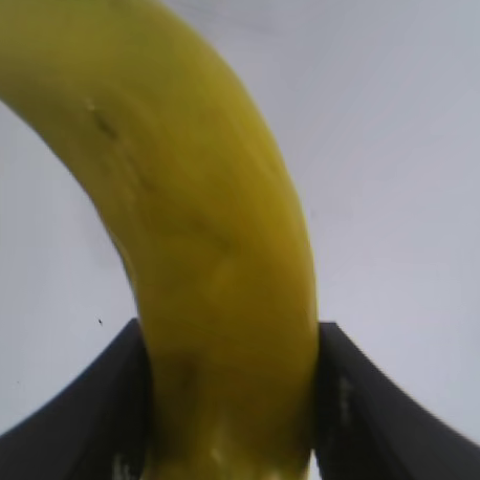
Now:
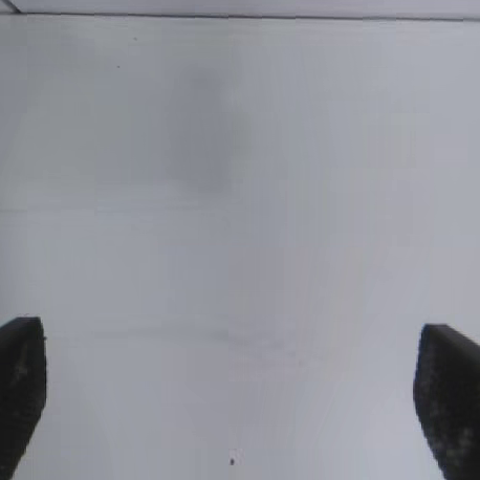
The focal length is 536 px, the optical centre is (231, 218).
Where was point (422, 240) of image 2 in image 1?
[454, 143]
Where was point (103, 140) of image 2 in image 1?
out of view
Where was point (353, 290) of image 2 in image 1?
[378, 167]
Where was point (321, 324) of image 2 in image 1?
[338, 186]
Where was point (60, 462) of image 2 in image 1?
[60, 229]
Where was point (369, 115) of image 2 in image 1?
[453, 11]
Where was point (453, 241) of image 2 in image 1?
[479, 153]
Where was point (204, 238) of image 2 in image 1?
[262, 71]
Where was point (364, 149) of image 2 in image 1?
[436, 41]
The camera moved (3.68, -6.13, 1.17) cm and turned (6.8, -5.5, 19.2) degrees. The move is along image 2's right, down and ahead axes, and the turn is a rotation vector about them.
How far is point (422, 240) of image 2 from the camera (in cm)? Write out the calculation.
In image 1: (454, 143)
Lens distortion: small
Without the rotation = (454, 143) rotated by (-6.8, 5.5, -19.2) degrees = (483, 125)
Parallax in y = 125 − 240 = -115 px
Pixels from centre = 125 − 218 = -93 px
Depth = (focal length × move down − pixels from centre × move ahead) ÷ parallax = (536 × (-6.13) − (-93) × 1.17) ÷ (-115) = (-3285.68 − (-108.81)) ÷ (-115) = -3176.87 ÷ (-115) = 27.6 cm
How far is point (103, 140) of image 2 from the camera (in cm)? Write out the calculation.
In image 1: out of view, so can't triangulate
Depth by eye ≈ 28.8 cm
